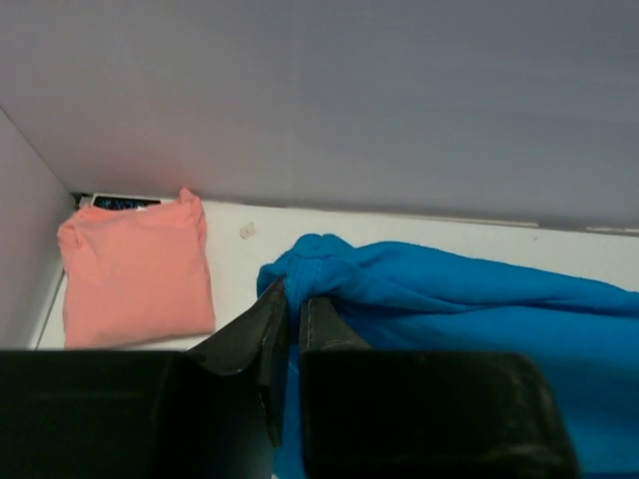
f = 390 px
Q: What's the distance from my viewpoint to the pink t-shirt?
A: 22.0 inches
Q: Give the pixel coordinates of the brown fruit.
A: No brown fruit in view, so I can't say.
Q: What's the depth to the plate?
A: I can't spot any plate.
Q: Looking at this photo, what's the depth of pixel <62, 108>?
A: 20.0 inches
